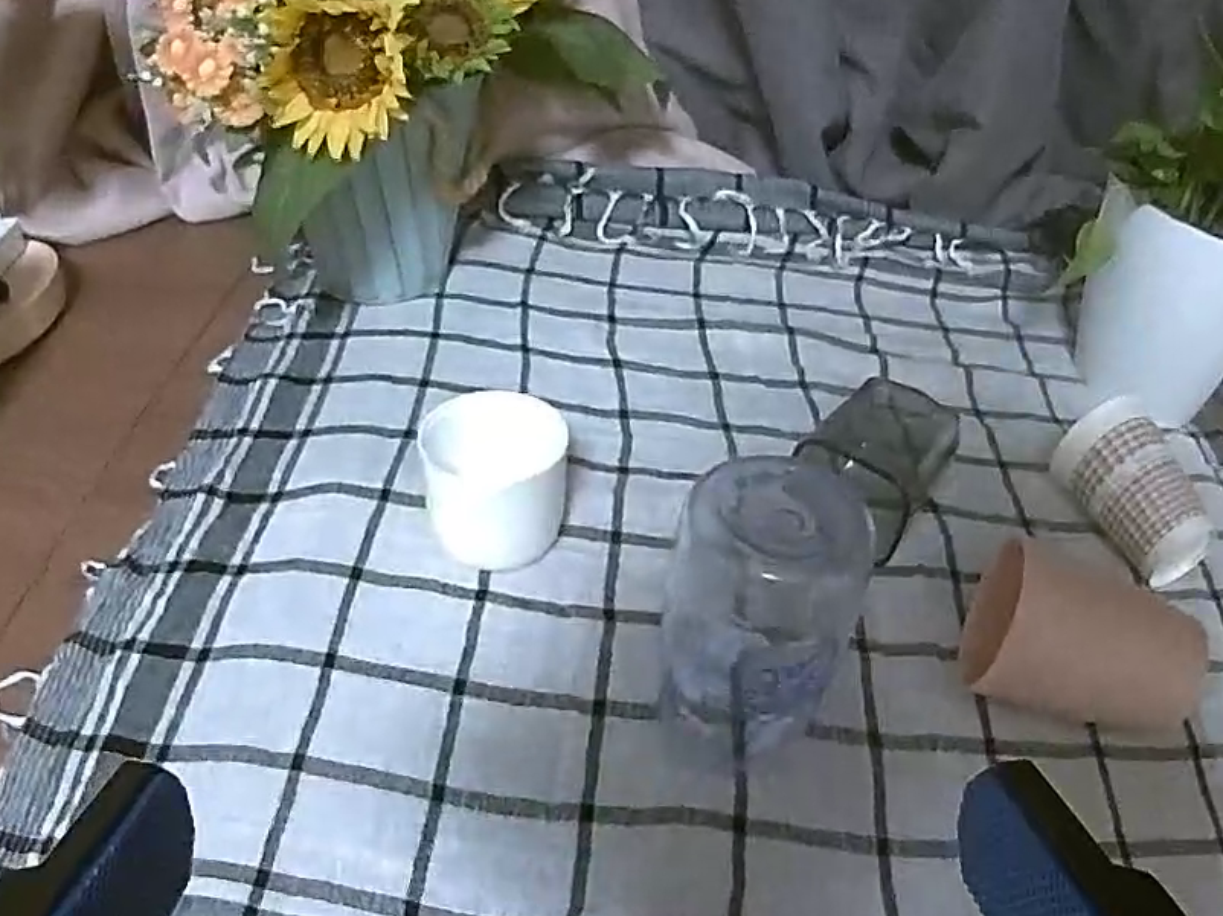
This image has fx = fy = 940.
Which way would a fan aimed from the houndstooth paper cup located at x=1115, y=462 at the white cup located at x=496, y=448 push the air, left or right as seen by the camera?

left

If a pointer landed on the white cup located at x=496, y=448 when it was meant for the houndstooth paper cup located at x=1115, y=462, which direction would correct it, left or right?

right

